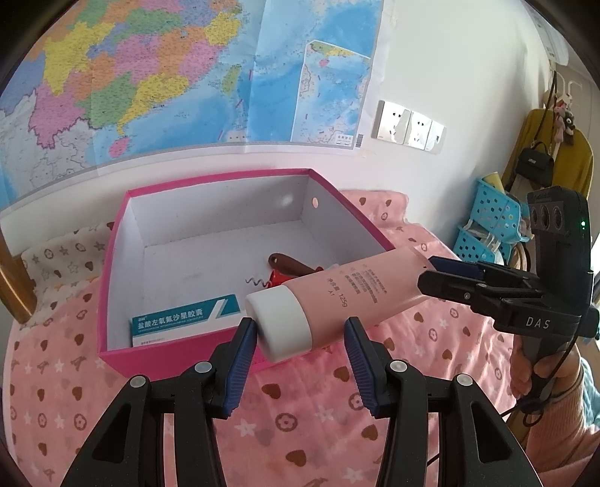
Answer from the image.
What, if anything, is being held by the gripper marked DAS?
A pink tube with a white cap

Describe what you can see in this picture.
A handheld gripper holds a pink tube over an open box containing a medicine carton and other small items, on a patterned pink cloth beneath a wall map.

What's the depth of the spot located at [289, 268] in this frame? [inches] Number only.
12.4

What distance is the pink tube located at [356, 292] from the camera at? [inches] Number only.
5.3

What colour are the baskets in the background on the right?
The baskets are blue.

